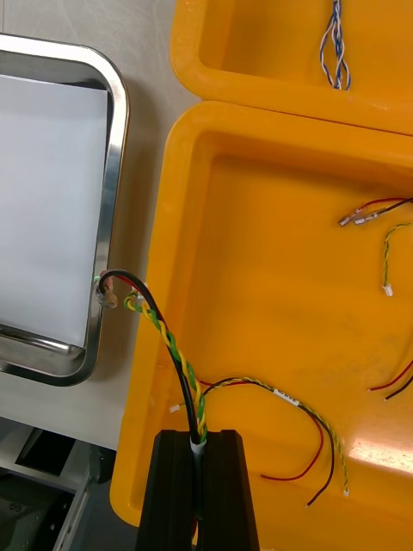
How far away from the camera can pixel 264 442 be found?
29.8 cm

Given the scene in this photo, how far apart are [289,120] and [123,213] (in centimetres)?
14.8

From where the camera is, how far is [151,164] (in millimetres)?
262

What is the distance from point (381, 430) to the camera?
279 millimetres

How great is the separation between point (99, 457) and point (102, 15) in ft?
2.03

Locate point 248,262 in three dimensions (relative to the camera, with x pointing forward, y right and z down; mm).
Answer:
(265, 38, -10)

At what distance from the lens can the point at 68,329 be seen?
0.993 ft

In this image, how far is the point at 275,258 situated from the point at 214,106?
12.2cm

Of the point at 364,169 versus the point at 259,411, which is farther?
the point at 259,411

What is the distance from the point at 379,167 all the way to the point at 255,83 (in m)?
0.08

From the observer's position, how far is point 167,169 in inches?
7.65

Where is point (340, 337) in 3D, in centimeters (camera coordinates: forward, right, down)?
(26.7, 11.1, 4.9)

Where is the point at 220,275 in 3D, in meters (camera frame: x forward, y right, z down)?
(0.271, 0.017, 0.000)

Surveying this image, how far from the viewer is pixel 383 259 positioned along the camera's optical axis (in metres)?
0.25

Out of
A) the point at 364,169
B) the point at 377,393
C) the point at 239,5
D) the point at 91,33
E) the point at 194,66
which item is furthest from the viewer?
the point at 377,393

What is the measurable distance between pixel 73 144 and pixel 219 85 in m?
0.14

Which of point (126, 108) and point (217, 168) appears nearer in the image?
point (126, 108)

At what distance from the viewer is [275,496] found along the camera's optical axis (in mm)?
293

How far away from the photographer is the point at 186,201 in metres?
0.20

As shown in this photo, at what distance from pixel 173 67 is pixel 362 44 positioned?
134mm

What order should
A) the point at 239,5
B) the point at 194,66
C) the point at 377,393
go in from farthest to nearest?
the point at 377,393, the point at 239,5, the point at 194,66

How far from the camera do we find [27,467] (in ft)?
1.89

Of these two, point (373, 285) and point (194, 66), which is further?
point (373, 285)
